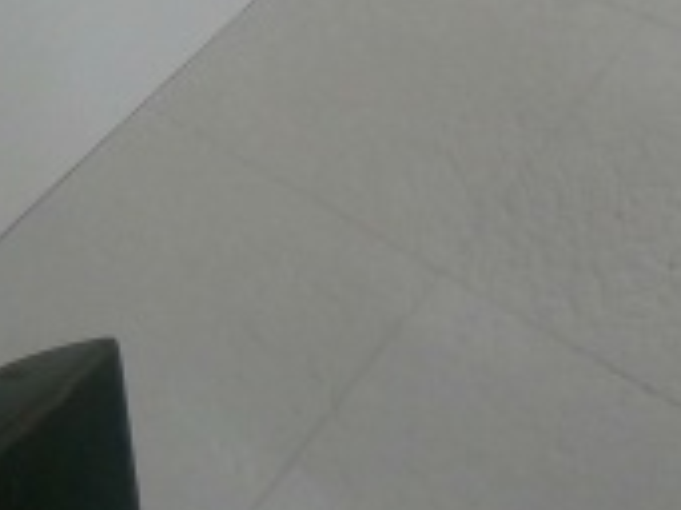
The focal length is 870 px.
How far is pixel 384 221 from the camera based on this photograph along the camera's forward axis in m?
0.213

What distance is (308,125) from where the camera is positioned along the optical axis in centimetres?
23.5

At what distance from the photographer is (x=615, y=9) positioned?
0.756 feet

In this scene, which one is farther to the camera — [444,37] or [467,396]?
[444,37]

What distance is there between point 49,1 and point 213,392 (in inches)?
5.95

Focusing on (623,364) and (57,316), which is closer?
(623,364)

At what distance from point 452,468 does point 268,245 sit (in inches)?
2.91

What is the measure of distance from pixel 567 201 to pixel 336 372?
0.222 feet

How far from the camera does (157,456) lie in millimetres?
195

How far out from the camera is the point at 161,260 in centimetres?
22.4

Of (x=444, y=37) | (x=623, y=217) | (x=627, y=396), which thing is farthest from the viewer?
(x=444, y=37)

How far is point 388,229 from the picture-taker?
211 mm

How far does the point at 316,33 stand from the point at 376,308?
0.303 ft

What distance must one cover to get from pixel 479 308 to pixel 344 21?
0.102m

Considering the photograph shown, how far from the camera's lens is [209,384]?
202 mm

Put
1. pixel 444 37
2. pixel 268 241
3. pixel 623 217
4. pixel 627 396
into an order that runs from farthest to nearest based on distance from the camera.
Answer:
pixel 444 37
pixel 268 241
pixel 623 217
pixel 627 396

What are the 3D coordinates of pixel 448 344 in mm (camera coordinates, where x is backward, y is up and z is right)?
(-191, -20, 24)

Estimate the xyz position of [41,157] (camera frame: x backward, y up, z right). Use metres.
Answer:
(-0.253, 0.026, -0.079)

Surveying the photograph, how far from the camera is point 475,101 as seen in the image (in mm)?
225

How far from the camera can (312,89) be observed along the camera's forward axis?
24.1 cm

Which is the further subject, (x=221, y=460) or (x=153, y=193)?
(x=153, y=193)

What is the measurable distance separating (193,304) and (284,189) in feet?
0.122

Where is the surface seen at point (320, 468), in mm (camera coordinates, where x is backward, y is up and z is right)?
(-184, -45, -4)
